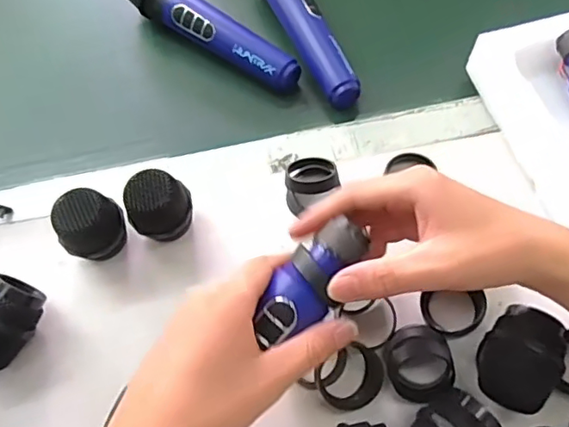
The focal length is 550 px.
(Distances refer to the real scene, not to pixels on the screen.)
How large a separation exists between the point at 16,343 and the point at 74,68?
0.949ft

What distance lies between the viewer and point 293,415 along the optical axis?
1.248ft

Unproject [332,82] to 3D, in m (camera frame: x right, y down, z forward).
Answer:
(0.043, -0.116, 0.480)

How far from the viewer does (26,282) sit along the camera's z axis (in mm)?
426

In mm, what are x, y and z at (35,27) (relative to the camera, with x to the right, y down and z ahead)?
(-263, -197, 574)

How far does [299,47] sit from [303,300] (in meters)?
0.281

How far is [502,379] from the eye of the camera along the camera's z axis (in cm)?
35.2

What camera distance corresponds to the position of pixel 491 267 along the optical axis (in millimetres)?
297

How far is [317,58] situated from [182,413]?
33.2cm

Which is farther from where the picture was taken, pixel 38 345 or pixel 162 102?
pixel 162 102

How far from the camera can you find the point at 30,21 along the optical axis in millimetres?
577

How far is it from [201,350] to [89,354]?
0.166 meters

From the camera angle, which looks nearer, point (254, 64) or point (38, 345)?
point (38, 345)

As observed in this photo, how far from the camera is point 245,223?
1.476 feet

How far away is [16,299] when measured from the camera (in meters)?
0.382

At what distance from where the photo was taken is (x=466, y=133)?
1.539ft

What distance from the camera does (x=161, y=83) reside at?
54.7 centimetres

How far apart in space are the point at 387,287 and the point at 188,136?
29.7cm

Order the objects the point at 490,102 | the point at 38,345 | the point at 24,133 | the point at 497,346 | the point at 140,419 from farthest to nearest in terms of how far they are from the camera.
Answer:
1. the point at 24,133
2. the point at 490,102
3. the point at 38,345
4. the point at 497,346
5. the point at 140,419

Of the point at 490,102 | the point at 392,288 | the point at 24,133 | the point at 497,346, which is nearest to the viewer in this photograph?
the point at 392,288

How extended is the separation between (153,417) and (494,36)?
39.0 cm

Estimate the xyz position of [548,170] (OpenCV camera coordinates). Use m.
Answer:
(0.209, -0.035, 0.432)
